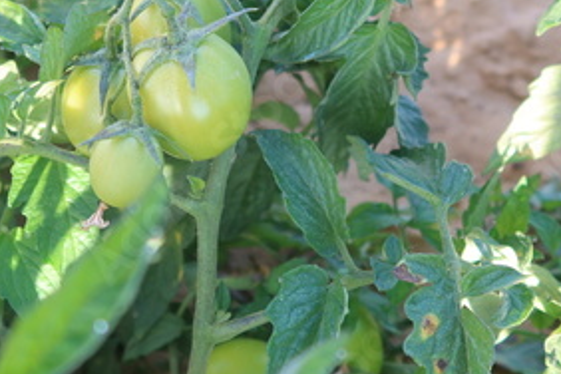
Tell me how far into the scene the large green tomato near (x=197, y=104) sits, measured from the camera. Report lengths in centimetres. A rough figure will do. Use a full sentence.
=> The z-distance from the camera to the large green tomato near (x=197, y=104) is 66 centimetres.
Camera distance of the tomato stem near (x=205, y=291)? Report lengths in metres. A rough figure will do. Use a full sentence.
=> In this image, the depth of the tomato stem near (x=205, y=291) is roughly 0.74 metres.
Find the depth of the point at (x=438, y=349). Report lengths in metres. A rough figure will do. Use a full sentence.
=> The point at (x=438, y=349) sits 0.70 metres from the camera.
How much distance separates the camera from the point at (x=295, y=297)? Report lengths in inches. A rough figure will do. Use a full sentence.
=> The depth of the point at (x=295, y=297) is 28 inches.
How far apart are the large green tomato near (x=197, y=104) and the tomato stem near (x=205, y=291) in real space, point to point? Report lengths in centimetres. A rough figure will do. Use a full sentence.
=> The large green tomato near (x=197, y=104) and the tomato stem near (x=205, y=291) are 12 centimetres apart.
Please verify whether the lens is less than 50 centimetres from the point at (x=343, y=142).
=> no
